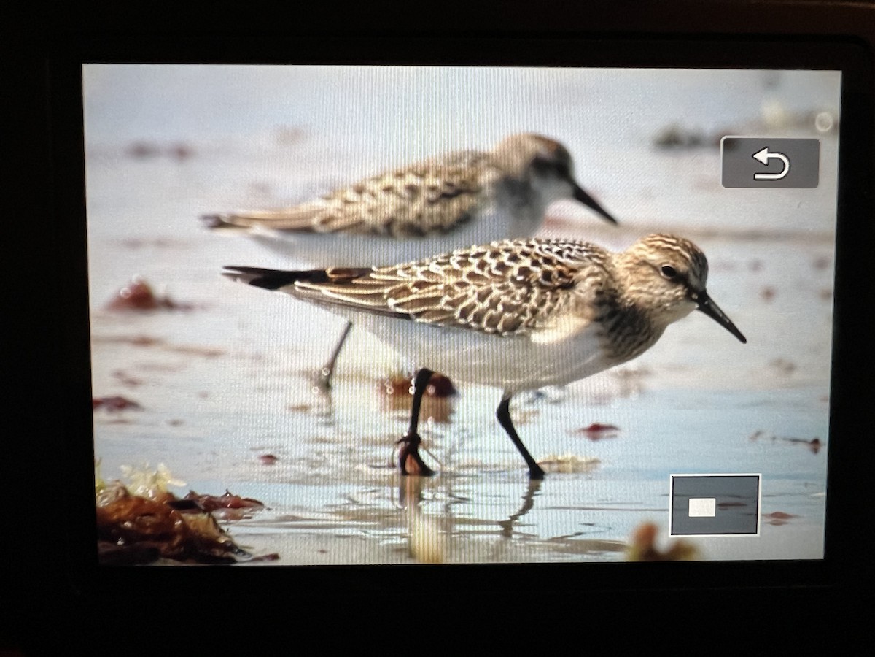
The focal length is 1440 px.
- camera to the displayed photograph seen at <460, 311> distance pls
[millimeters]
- 124 mm
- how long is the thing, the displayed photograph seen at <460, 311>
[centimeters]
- 6.3 cm
